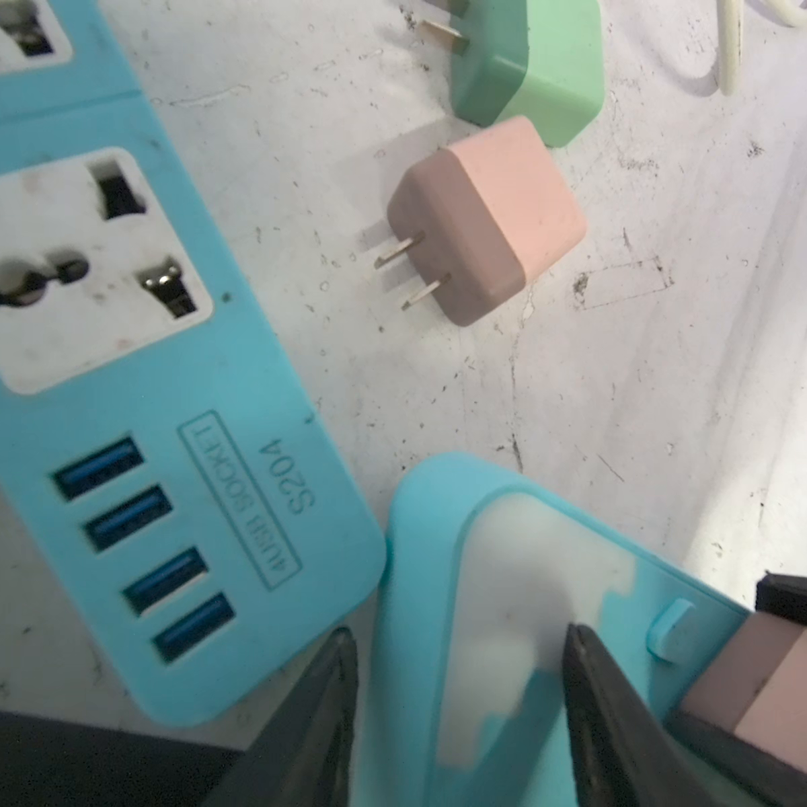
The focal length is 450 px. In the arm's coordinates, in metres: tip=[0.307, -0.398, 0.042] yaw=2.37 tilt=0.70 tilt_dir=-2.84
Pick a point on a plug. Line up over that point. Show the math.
Plug: pixel (484, 214)
Going straight down, the gripper lands at: (459, 659)
Gap right in the picture ≈ 0.012 m
Gap up in the picture ≈ 0.100 m
Picture right, in the arm's axes = (cos(yaw), sin(yaw)) = (cos(2.37), sin(2.37)) = (-0.717, 0.697)
Picture up, in the arm's axes = (-sin(yaw), cos(yaw)) = (-0.697, -0.717)
Move = gap right * picture right + gap up * picture up = 0.012 * (-0.717, 0.697) + 0.100 * (-0.697, -0.717) = (-0.078, -0.063) m
Target = tip + move = (0.307, -0.398) + (-0.078, -0.063) = (0.229, -0.461) m
Distance to move = sqrt((-0.078)^2 + (-0.063)^2) = 0.100 m
Already lined up (within 0.02 m)? 0.100 >= 0.02, so no
